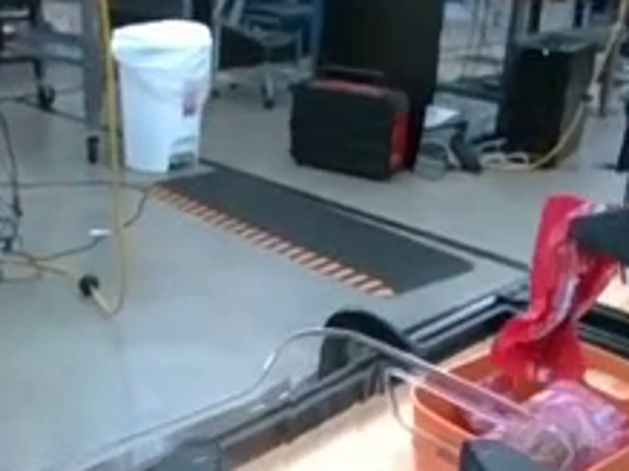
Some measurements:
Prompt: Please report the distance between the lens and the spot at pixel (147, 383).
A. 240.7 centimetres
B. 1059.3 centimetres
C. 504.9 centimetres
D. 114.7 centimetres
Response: A. 240.7 centimetres

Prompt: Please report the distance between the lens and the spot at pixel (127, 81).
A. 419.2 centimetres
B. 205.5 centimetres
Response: A. 419.2 centimetres

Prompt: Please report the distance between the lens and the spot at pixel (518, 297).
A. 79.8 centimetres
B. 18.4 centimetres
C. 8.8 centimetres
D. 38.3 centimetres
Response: A. 79.8 centimetres

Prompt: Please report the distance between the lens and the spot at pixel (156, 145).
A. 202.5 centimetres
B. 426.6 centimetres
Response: B. 426.6 centimetres

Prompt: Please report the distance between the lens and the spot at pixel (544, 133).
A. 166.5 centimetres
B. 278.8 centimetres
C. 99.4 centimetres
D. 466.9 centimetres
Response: D. 466.9 centimetres

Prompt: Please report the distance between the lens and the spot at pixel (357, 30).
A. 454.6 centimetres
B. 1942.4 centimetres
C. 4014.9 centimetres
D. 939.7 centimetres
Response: A. 454.6 centimetres

